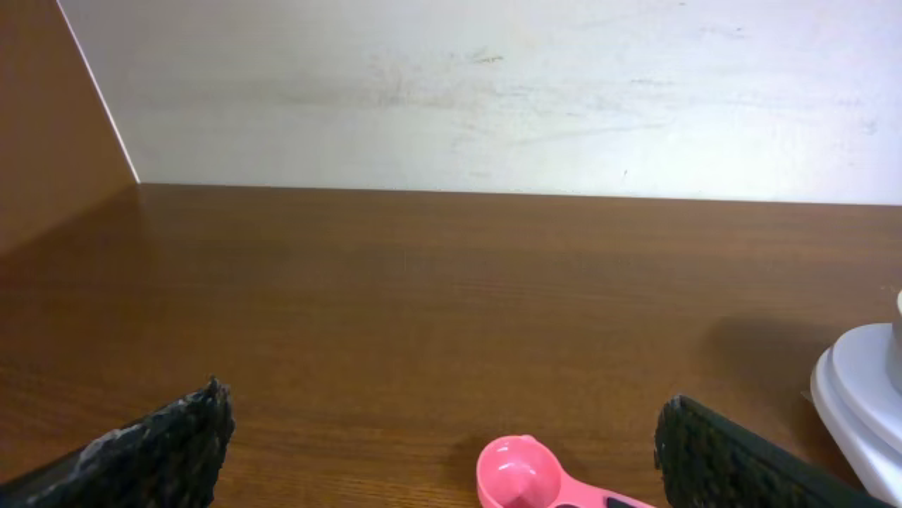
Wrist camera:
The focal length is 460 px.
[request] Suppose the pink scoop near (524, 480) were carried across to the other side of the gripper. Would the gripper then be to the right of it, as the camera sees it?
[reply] yes
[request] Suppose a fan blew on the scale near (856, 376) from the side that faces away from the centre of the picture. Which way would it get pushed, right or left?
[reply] left
